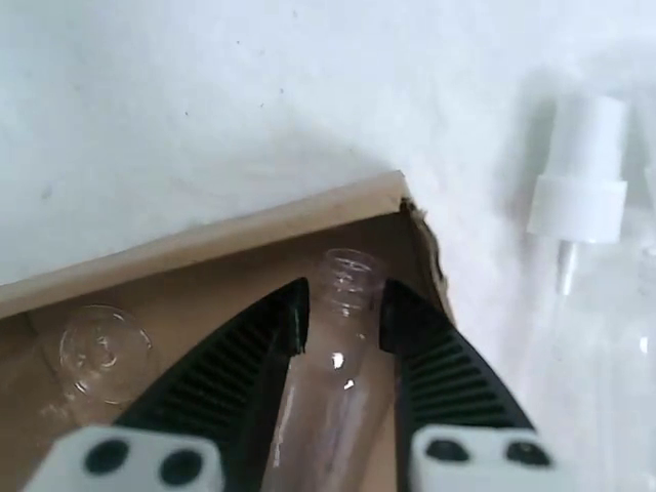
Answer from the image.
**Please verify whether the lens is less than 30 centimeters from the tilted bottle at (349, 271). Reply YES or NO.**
YES

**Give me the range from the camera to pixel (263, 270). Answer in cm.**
~17.9 centimeters

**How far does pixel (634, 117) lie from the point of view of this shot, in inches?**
~5.5 inches

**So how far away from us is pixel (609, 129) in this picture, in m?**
~0.132 meters

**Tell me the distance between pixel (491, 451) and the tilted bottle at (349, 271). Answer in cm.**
~9.8 centimeters

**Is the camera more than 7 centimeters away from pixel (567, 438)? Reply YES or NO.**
YES

